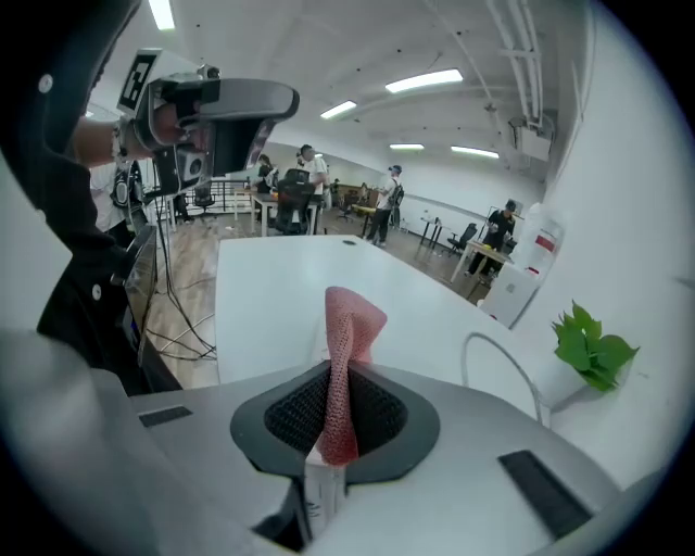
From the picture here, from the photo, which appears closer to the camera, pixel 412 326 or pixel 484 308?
pixel 412 326

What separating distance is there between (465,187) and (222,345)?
5.945 m

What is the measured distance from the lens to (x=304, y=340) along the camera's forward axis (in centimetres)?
24.2

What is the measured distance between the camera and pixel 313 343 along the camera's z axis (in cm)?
23.9

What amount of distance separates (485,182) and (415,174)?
90.02 inches

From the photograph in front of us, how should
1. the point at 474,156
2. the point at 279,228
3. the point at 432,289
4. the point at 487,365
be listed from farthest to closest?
the point at 474,156 > the point at 279,228 > the point at 432,289 > the point at 487,365

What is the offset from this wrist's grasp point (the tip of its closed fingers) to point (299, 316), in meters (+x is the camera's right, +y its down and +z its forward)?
(-0.075, 0.011, 0.179)

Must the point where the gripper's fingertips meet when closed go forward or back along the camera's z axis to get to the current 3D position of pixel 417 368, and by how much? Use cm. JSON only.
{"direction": "forward", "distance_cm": 12.1}

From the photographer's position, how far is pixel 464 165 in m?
3.662

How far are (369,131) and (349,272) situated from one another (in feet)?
20.097

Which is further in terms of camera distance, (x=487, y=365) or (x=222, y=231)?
(x=222, y=231)

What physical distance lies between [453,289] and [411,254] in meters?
1.330

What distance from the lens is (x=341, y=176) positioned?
5.014m

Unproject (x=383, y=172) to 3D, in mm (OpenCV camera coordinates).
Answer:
(1444, -4061, 5457)

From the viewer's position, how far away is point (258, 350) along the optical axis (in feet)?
0.684

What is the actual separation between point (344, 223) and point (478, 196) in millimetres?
4083

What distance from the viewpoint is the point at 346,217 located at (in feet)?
18.029

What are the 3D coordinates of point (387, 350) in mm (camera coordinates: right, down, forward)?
(68, 113, 253)

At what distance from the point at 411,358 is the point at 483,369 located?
0.154 metres

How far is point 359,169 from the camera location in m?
5.083

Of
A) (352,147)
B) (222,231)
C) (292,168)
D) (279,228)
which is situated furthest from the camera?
(352,147)

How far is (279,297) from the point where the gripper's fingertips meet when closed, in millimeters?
249

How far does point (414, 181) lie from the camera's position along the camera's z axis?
4.937m

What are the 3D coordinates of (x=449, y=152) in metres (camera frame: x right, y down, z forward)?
(3.173, -3.920, 3.814)

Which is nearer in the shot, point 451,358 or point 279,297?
point 451,358

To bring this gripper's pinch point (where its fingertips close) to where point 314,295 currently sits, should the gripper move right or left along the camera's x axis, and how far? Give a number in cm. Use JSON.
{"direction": "left", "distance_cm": 5.9}

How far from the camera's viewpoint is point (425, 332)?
0.303 m
